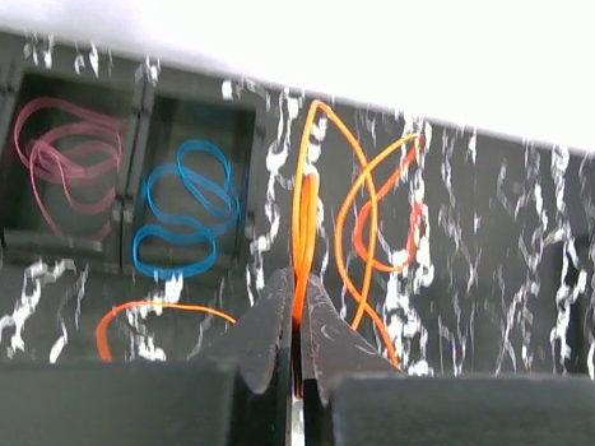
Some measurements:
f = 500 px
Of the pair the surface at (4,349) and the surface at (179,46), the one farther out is the surface at (179,46).
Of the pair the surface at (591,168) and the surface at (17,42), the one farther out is the surface at (591,168).
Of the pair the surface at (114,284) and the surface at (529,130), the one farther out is the surface at (529,130).
